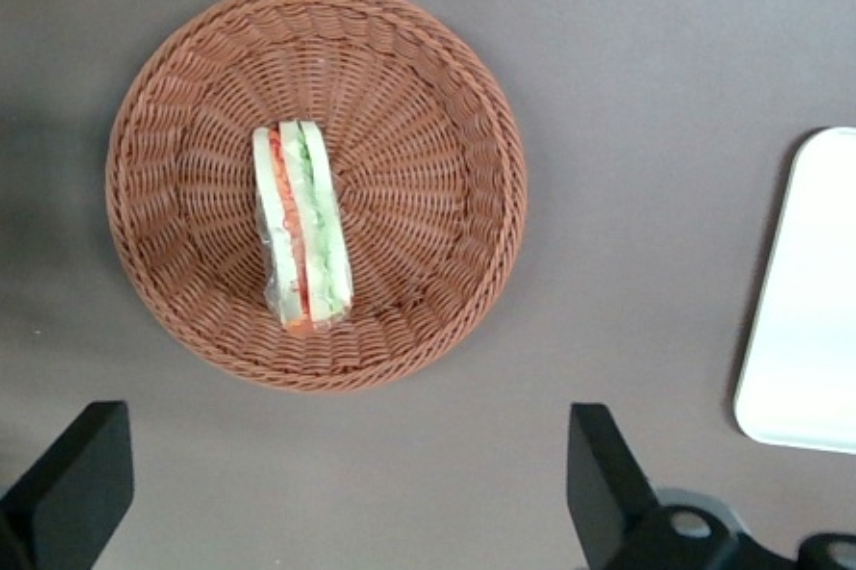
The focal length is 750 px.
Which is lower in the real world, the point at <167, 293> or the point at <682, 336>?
The point at <682, 336>
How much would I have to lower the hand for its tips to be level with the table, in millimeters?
411 millimetres
